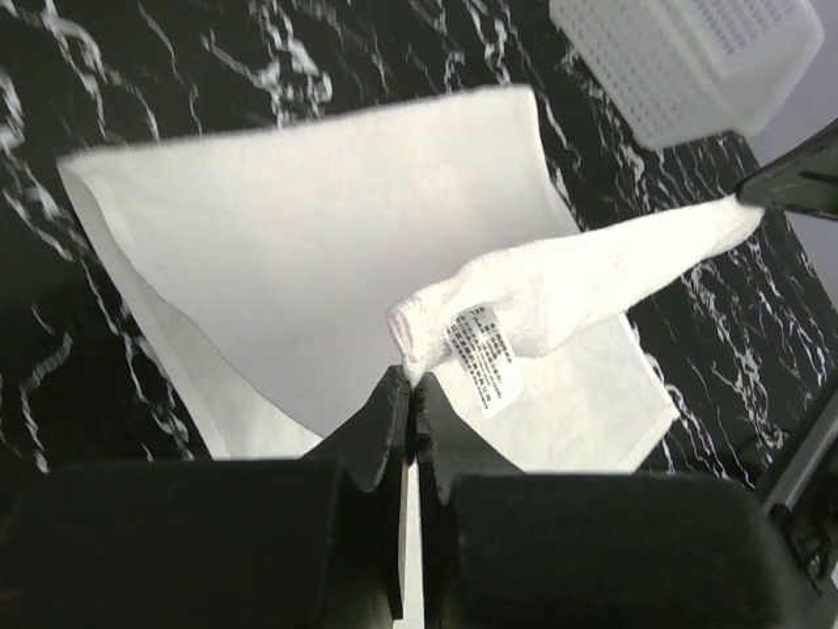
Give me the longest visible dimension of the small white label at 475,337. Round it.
3 centimetres
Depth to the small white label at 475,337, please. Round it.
16 centimetres
